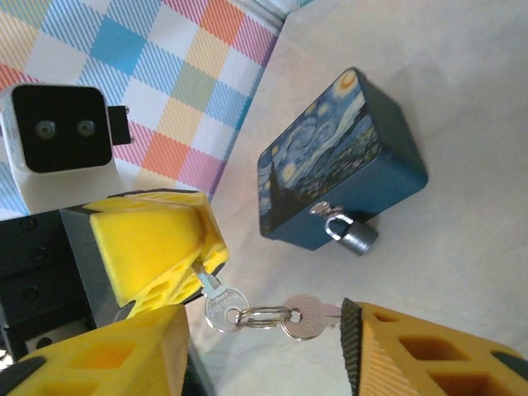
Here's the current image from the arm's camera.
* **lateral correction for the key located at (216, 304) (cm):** left 1.7
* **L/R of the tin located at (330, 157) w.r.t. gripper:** right
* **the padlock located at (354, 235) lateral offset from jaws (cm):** right 9.1
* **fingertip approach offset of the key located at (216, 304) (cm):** 1.9
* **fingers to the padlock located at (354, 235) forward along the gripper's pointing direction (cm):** 20.4
